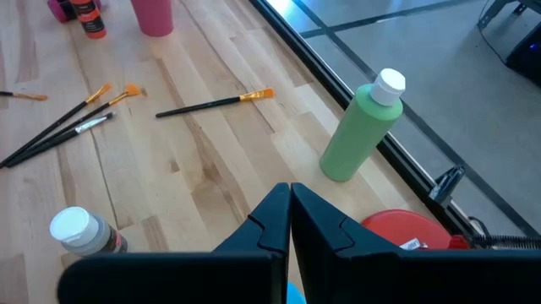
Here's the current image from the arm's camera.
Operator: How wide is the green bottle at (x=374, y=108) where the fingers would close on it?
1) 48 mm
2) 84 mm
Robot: 1)
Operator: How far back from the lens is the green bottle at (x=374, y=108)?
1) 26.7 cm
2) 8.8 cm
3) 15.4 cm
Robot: 1)
